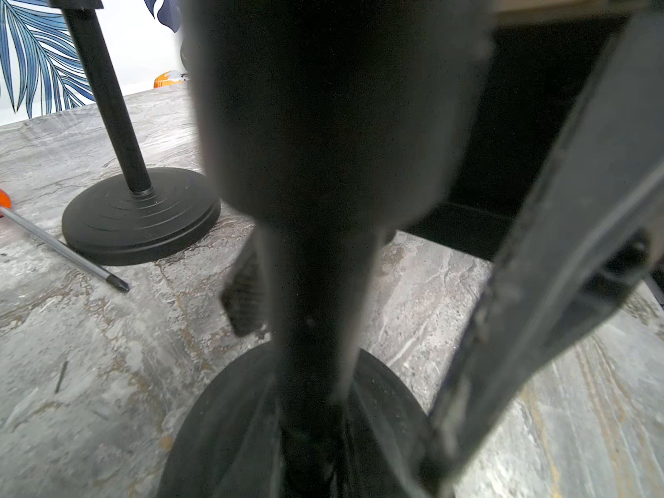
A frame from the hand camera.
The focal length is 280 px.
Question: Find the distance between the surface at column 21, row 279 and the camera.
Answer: Looks like 6.5 inches.

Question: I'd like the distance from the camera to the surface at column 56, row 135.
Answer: The camera is 12.5 inches from the surface at column 56, row 135.

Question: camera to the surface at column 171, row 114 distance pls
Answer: Close to 15.9 inches.

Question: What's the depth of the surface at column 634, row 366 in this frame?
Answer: Close to 6.8 inches.

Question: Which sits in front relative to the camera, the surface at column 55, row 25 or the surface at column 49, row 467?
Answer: The nearer one is the surface at column 49, row 467.

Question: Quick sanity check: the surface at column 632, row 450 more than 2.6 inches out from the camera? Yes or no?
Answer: Yes.

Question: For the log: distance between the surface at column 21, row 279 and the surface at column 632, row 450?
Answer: ~13.4 inches

